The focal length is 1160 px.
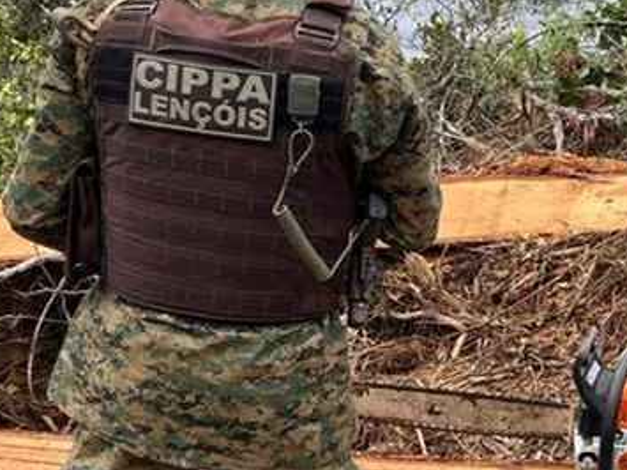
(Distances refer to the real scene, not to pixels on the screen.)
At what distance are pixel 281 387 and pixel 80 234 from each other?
1.77 feet

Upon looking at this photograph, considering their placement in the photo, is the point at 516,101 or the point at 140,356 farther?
the point at 516,101

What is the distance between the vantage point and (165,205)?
228 cm

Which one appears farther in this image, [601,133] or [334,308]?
[601,133]

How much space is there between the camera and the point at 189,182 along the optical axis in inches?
88.4

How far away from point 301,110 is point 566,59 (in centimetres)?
490

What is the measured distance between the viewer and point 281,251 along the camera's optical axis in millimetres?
2262

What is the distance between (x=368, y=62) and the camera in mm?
2208

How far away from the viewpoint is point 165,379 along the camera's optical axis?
7.61 ft

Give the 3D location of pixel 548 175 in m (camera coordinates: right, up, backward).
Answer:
(1.09, 0.28, -5.31)

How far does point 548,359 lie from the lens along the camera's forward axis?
14.1ft

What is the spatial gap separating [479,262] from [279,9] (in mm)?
2785

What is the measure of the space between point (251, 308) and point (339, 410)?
31 centimetres

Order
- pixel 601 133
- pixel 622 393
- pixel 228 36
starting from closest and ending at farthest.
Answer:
pixel 228 36
pixel 622 393
pixel 601 133

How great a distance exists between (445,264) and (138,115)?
2786 mm

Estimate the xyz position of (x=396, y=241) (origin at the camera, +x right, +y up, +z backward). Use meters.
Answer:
(0.18, -0.01, -2.48)

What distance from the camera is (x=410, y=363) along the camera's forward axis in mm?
4571

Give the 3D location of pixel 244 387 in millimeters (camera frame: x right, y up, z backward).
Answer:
(-134, -300, -2298)

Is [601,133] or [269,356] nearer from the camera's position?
[269,356]

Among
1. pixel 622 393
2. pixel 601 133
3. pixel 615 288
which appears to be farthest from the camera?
pixel 601 133

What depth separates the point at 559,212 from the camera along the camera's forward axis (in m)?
4.94

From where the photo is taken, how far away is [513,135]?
676cm

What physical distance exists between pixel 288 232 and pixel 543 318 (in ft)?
8.10
